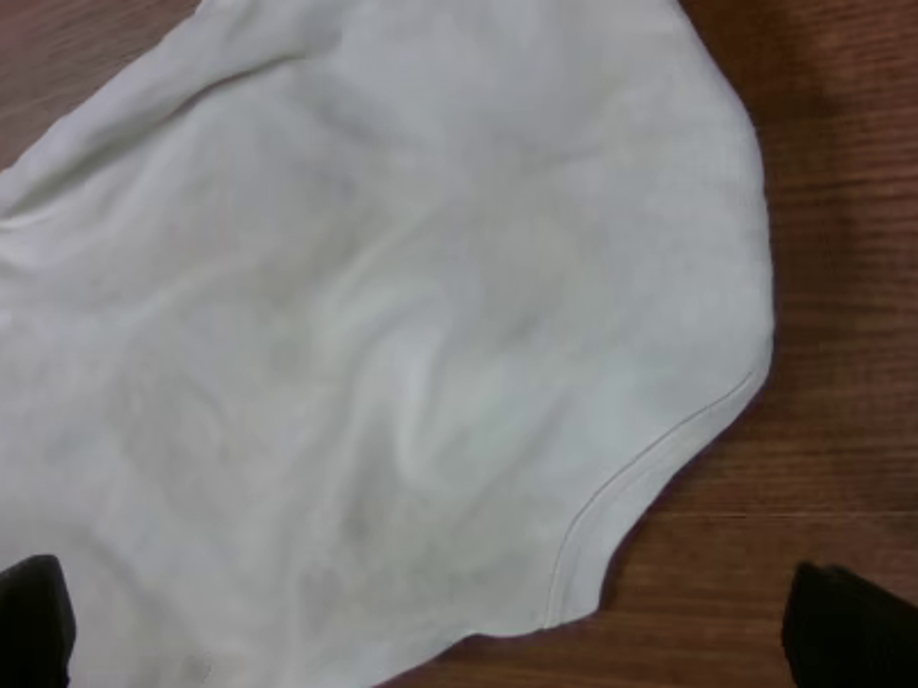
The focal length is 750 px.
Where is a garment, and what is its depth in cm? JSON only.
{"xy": [310, 356], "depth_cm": 22.0}
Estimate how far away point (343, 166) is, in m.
0.207
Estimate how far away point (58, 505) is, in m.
0.268
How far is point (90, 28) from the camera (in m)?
0.233
